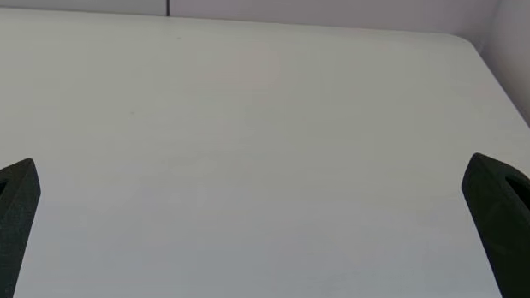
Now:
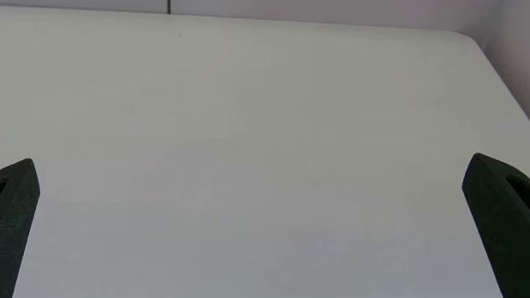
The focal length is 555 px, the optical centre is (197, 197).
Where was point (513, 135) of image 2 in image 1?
[510, 138]
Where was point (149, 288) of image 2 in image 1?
[148, 288]
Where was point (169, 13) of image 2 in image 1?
[168, 15]
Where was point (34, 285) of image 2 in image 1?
[34, 285]
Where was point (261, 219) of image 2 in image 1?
[260, 220]
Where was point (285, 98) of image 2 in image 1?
[284, 100]
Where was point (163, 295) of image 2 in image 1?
[163, 295]
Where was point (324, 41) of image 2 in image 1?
[323, 43]
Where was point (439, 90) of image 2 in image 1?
[437, 92]
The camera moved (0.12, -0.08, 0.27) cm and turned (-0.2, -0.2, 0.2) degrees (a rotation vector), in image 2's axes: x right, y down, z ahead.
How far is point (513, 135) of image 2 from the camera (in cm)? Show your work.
Same point in image 1: (510, 138)
Lens distortion: small
Without the rotation = (510, 138) rotated by (0.2, 0.2, -0.2) degrees = (512, 135)
Parallax in x = 512 - 513 = -1 px, too small to triangulate
Depth by eye: about 54.3 cm
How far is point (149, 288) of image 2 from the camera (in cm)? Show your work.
Same point in image 1: (148, 288)
Lens distortion: small
Without the rotation = (148, 288) rotated by (0.2, 0.2, -0.2) degrees = (150, 286)
Parallax in y = 286 - 288 = -2 px, too small to triangulate
Depth by eye: about 38.8 cm
